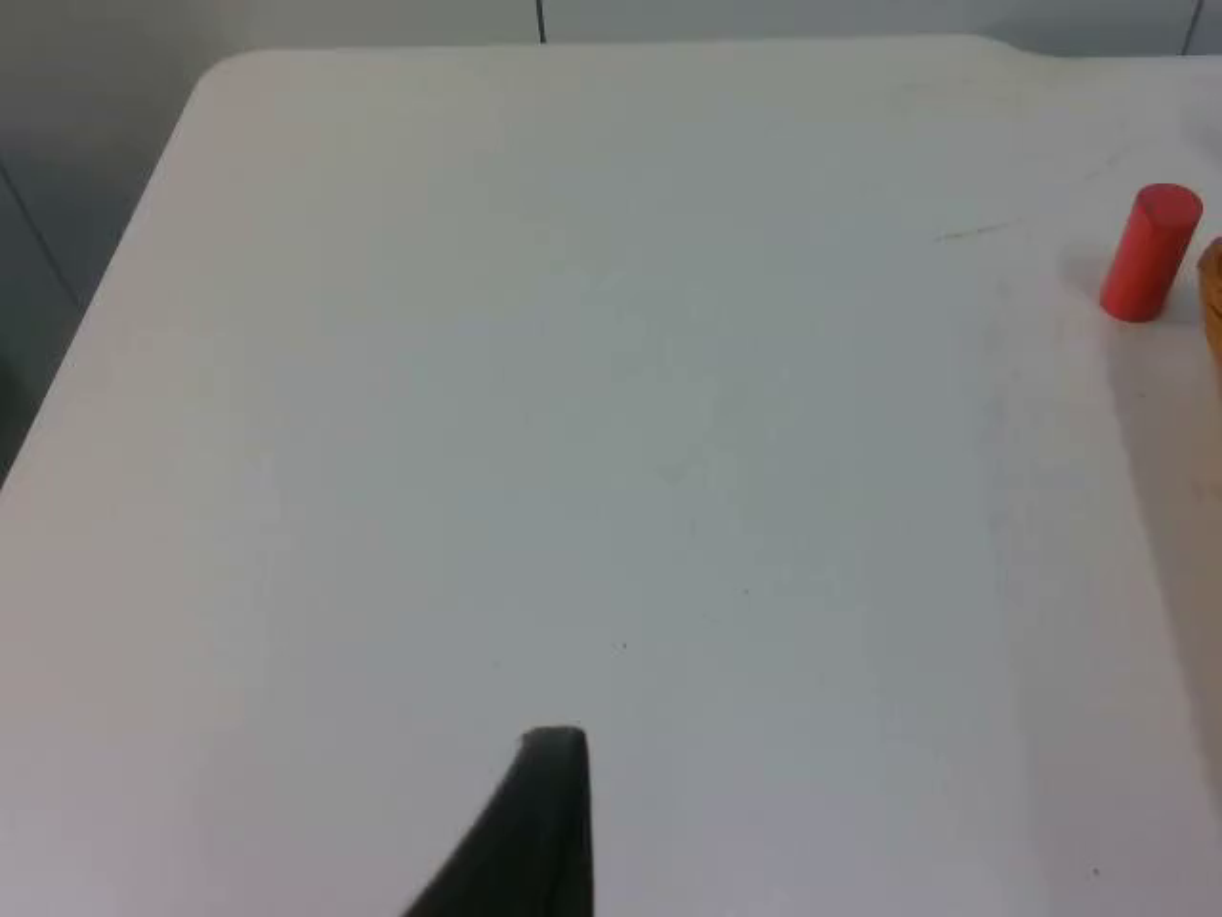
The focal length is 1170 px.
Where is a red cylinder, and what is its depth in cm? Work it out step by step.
Pixel: (1150, 251)
Opposite edges: (1123, 319), (1177, 183)
Size in the image = sqrt((1177 - 1123)^2 + (319 - 183)^2) = 146 px
True size: about 6.6 cm
Depth = focal length * true size / size in the image = 1170 * 6.6 / 146 = 52.9 cm
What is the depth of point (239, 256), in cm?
64.7
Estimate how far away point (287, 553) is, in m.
0.51
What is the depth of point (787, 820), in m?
0.42
